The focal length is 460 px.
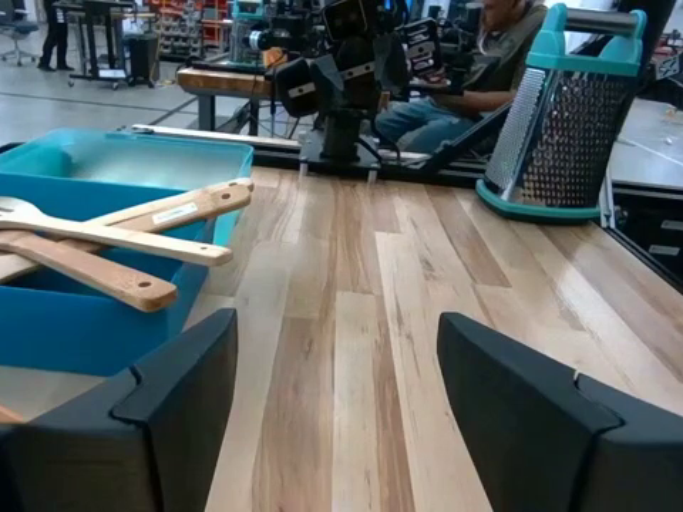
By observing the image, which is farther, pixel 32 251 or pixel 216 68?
pixel 216 68

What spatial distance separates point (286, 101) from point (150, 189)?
212mm

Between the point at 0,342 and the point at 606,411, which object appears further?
the point at 0,342

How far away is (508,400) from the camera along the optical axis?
78mm

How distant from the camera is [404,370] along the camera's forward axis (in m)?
0.367

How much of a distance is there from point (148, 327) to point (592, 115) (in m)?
0.582

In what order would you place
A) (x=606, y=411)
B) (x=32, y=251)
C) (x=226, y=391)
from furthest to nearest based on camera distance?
(x=32, y=251) > (x=226, y=391) > (x=606, y=411)

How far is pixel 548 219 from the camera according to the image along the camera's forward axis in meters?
0.651

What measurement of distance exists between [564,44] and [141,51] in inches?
226.40

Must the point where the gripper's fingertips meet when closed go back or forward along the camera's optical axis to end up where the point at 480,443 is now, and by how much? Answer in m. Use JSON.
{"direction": "back", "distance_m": 0.022}

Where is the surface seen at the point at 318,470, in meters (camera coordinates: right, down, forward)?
(-0.015, 0.131, 0.279)

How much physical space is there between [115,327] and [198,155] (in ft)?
1.306

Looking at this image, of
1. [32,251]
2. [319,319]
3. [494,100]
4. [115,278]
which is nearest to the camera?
[115,278]

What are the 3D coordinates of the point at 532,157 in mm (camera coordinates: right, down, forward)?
(247, -129, 623)

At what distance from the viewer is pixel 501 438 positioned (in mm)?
81

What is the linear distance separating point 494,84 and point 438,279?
2.040 metres

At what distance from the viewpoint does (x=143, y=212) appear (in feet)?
1.222

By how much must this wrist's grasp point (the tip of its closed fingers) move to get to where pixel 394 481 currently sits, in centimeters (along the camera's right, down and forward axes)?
(3.2, 11.7, 17.1)

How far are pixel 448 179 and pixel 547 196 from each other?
0.506ft

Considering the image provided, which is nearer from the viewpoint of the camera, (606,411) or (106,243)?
(606,411)

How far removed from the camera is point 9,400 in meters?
0.275

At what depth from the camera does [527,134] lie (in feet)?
2.028

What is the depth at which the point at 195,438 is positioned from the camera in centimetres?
7.4

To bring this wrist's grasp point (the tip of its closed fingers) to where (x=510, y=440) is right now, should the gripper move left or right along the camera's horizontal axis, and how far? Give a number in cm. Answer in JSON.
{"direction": "right", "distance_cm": 2.8}

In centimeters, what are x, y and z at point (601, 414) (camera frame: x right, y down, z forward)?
(3.4, 2.1, 6.4)

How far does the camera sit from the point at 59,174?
562 millimetres

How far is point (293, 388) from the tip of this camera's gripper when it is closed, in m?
0.238
